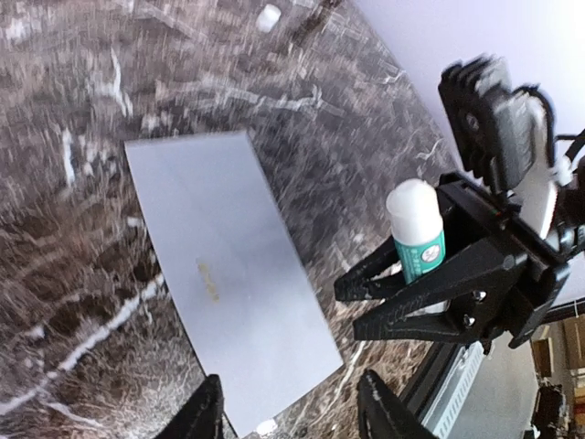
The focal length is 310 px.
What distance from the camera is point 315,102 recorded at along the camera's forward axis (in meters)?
0.358

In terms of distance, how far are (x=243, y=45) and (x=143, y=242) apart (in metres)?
0.255

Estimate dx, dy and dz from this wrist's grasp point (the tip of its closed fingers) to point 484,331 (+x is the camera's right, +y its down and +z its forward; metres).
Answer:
(0.103, 0.004, 0.043)

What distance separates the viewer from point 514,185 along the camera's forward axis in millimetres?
108

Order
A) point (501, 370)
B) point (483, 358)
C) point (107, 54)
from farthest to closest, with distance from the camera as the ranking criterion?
1. point (501, 370)
2. point (483, 358)
3. point (107, 54)

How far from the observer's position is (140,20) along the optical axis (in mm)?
243

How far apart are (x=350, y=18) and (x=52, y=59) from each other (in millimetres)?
591

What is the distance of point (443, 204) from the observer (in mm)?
160

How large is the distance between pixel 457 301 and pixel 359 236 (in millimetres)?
179

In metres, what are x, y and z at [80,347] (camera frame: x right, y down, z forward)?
(-0.117, 0.073, 0.143)

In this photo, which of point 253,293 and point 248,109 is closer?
point 253,293

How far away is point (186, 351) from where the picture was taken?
0.595 ft

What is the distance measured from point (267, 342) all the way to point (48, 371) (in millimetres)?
150

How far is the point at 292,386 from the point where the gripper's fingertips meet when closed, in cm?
14.2

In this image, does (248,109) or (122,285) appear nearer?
(122,285)

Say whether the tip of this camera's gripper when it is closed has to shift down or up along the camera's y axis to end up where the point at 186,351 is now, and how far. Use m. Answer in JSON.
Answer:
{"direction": "down", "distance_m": 0.029}

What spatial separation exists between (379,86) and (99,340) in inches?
21.25

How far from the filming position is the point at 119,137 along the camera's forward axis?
200 millimetres

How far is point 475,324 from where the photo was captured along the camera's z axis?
13.4 cm

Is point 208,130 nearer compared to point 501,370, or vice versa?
point 208,130

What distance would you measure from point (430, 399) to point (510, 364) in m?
0.372

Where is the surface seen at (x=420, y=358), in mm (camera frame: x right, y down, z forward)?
(158, 160, 318)

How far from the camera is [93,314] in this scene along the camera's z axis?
0.155m

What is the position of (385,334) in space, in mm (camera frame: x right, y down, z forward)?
(47, 53, 136)

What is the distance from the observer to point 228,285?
21.5 cm

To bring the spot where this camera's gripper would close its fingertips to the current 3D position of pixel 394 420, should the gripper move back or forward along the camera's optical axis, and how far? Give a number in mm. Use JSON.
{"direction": "back", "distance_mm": 28}

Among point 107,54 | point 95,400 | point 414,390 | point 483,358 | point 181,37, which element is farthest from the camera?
point 483,358
